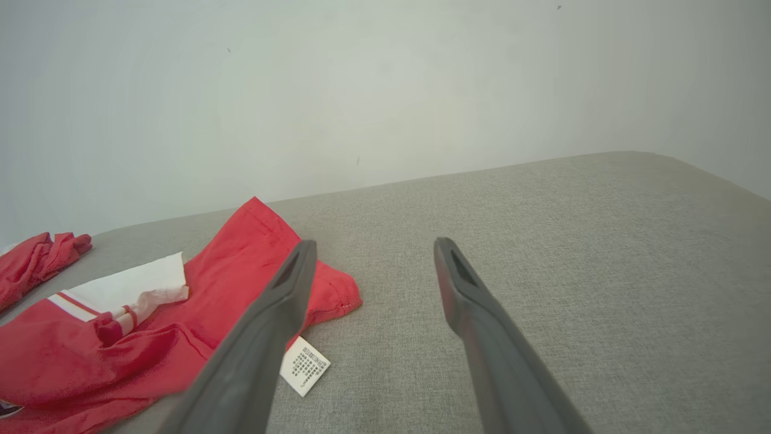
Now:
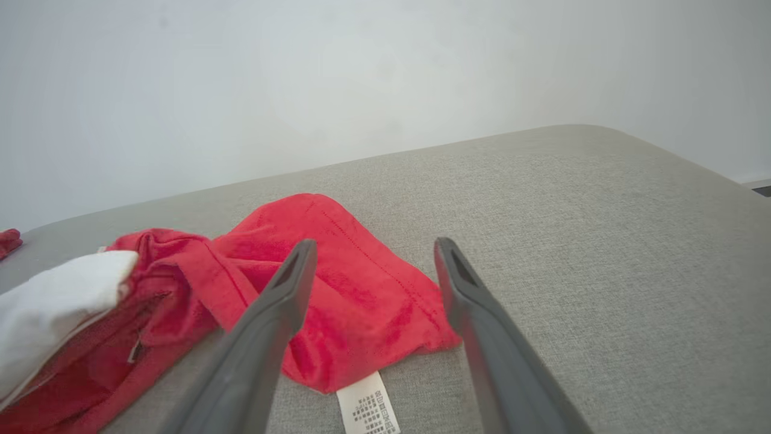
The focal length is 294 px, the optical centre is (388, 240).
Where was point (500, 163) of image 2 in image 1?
[556, 191]
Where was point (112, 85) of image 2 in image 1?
[179, 104]
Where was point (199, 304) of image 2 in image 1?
hidden
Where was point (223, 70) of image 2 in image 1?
[280, 92]
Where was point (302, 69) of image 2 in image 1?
[353, 92]
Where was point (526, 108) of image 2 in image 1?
[575, 132]
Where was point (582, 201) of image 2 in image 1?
[648, 237]
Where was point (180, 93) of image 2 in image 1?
[239, 113]
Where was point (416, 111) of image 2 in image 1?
[462, 134]
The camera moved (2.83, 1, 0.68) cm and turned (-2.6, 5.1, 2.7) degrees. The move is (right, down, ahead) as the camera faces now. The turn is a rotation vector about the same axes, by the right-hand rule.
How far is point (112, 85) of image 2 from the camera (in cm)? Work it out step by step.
Same point in image 1: (179, 104)
Lens distortion: too large to triangulate
Depth by eye: about 53.1 cm
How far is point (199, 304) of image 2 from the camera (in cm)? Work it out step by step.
Same point in image 1: hidden, so can't triangulate
Depth by eye: about 19.6 cm
